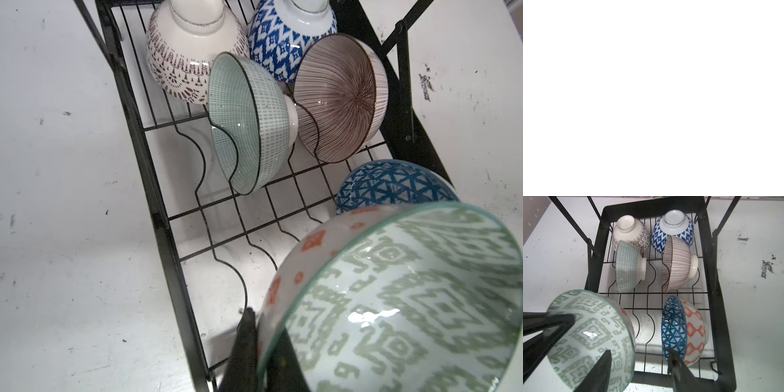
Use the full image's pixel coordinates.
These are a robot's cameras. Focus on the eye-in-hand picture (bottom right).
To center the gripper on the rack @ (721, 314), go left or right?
right
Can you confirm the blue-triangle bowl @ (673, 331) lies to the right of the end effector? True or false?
true
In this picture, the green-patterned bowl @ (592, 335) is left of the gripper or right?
left
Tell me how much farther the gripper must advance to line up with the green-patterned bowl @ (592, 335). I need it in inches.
about 2.4 inches
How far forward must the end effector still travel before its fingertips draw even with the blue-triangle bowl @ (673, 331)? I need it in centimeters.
about 11.9 centimeters
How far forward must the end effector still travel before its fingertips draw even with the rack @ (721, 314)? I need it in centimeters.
about 10.0 centimeters
